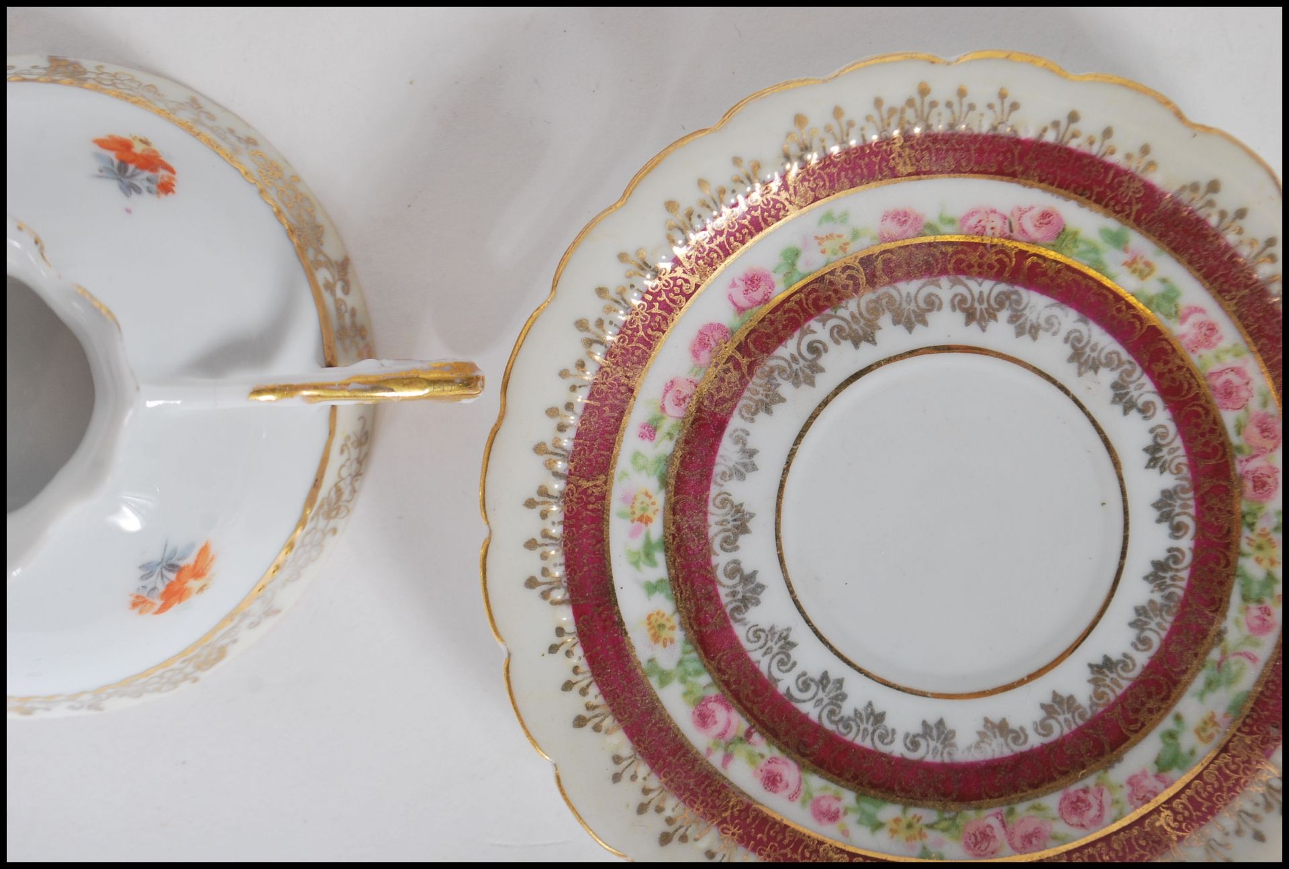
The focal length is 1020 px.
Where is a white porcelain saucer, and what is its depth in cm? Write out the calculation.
Pixel: (909, 484)
Edge pixels: (638, 857), (1173, 110)
Size in the image = √((1173 − 638)² + (857 − 110)²) = 919 px
Actual size ≈ 15.3 cm
Depth = focal length × actual size / size in the image = 1020 × 15.3 / 919 = 17.0 cm
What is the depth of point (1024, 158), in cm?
16.2
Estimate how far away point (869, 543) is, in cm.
17.4
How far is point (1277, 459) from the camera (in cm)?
16.8
